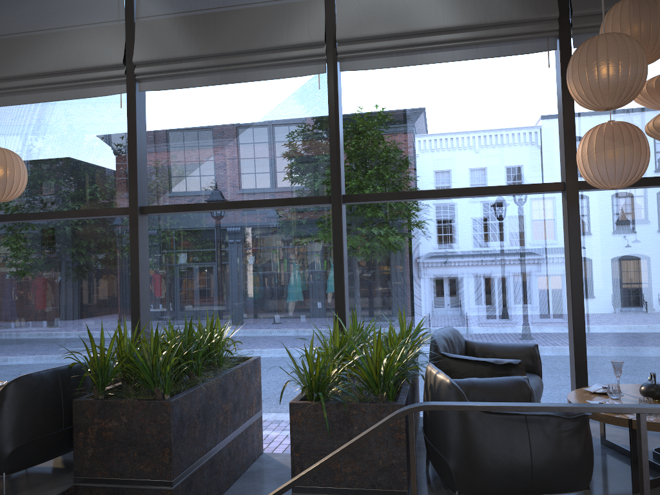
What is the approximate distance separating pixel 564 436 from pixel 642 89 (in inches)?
97.1

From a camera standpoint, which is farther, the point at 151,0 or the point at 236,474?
the point at 151,0

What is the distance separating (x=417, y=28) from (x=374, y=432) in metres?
4.13

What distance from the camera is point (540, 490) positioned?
2.90m

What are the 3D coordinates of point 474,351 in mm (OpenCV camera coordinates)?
(1238, 895, 4913)

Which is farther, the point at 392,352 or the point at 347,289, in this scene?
the point at 347,289

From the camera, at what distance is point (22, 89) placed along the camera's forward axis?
600 centimetres

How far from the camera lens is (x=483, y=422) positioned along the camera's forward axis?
9.69ft

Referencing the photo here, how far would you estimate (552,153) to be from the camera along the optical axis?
21253mm

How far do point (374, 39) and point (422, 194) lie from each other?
1507 mm

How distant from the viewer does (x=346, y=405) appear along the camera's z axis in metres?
3.41

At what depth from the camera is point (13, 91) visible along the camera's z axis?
19.8 feet

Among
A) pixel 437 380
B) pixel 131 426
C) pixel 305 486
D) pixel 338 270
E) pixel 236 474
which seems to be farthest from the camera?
pixel 338 270

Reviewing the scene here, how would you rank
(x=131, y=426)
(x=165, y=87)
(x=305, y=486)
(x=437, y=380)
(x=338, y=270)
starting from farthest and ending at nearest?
(x=165, y=87) > (x=338, y=270) > (x=131, y=426) > (x=305, y=486) > (x=437, y=380)

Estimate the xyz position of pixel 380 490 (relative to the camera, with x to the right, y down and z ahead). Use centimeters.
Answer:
(30, 142, 336)

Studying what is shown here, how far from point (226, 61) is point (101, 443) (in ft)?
11.9

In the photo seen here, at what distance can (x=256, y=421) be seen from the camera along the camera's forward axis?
523 centimetres

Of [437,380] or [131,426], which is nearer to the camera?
[437,380]

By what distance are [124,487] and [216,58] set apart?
3905 millimetres

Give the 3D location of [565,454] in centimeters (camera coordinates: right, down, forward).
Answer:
(120, 105, 291)

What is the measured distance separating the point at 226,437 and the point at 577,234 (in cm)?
337

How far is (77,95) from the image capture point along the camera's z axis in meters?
5.91

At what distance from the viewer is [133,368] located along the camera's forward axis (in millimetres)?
3705
